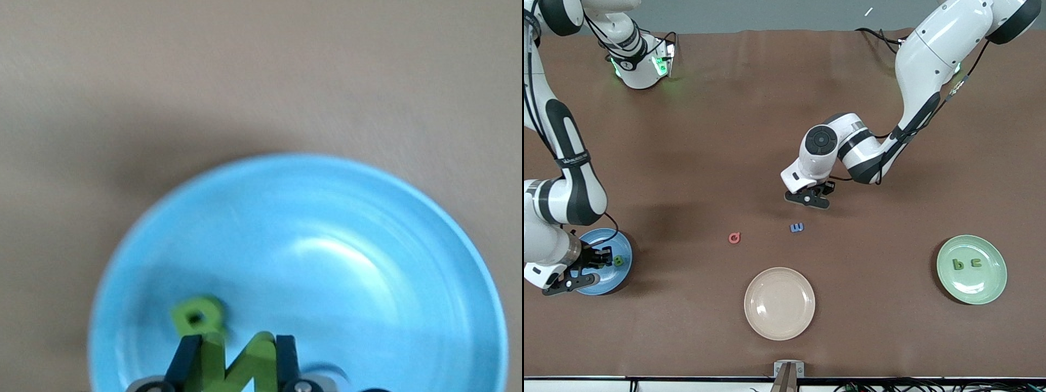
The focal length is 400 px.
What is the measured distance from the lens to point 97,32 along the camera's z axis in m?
0.20

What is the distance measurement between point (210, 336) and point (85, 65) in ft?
0.47

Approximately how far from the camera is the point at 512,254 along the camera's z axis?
0.666 feet

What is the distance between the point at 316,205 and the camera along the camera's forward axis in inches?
7.58

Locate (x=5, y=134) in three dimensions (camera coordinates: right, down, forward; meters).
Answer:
(-0.131, -0.032, 0.203)

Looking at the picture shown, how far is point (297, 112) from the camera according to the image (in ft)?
0.65

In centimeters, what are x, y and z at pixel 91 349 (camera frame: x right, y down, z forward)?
(-8.0, 7.3, 18.4)

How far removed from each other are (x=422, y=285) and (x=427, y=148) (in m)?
0.07

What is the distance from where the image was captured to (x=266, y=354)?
144 millimetres

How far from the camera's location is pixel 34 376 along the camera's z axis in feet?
0.70

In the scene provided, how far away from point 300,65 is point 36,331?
0.20 m

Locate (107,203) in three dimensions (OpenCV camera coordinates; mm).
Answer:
(-79, 4, 204)

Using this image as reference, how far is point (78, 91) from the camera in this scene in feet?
0.66

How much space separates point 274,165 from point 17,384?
186 mm

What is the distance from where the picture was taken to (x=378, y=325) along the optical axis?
20.1 cm

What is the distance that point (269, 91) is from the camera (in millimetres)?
199

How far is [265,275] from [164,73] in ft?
0.37

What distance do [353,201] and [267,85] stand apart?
0.07 m
